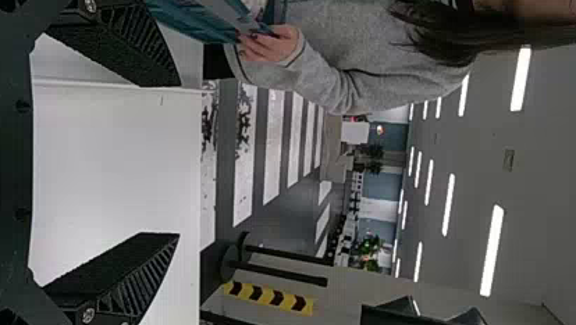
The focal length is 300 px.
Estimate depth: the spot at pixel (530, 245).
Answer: Somewhere near 293.7 centimeters.
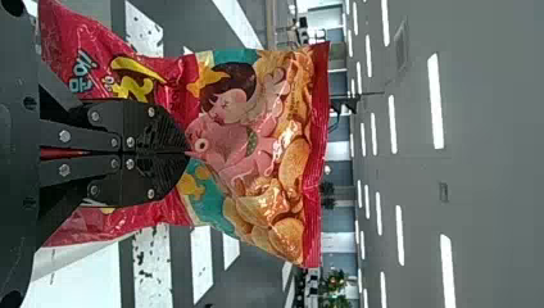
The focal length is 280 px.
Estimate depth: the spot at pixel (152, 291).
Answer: Somewhere near 184.1 centimeters.
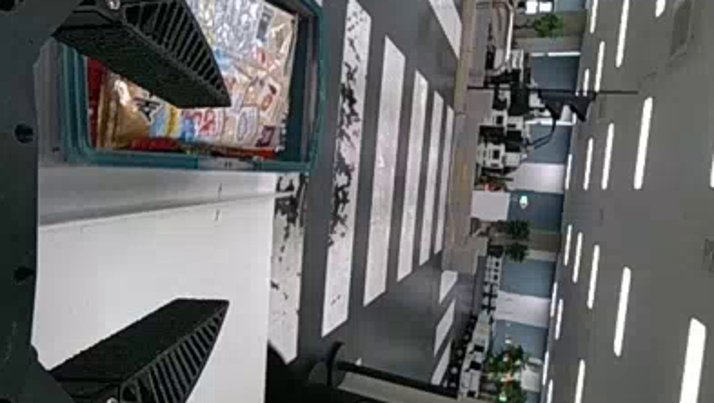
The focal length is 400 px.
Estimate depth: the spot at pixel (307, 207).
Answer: Somewhere near 232.1 centimeters.
